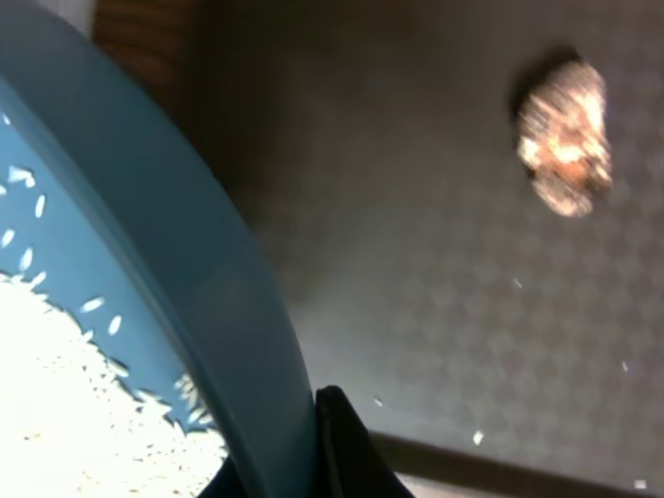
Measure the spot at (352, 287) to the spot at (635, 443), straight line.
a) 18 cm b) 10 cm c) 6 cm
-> a
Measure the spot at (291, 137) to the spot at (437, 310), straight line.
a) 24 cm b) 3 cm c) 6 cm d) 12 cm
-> d
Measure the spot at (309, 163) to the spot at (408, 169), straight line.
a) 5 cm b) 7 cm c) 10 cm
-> a
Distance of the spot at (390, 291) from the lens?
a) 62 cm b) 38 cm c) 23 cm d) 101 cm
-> c
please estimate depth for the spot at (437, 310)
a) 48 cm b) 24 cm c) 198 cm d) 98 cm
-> b
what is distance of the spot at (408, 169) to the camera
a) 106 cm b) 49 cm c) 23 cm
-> c
